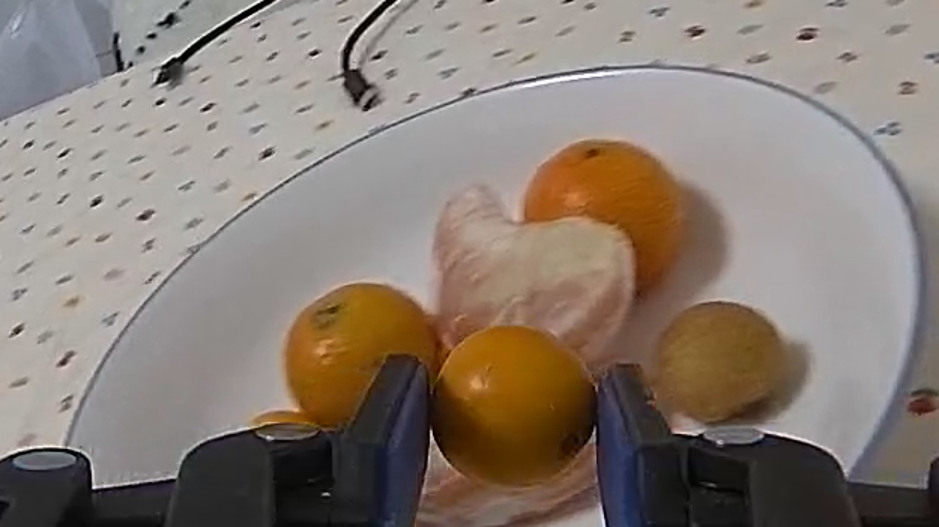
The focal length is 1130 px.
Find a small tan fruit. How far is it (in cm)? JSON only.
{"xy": [717, 355], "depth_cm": 22.7}
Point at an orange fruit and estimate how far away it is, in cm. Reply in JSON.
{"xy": [350, 328], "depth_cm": 26.0}
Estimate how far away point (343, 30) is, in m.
0.536
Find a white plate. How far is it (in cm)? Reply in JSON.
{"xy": [801, 225], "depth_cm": 26.1}
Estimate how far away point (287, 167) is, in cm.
43.2
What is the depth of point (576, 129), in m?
0.318
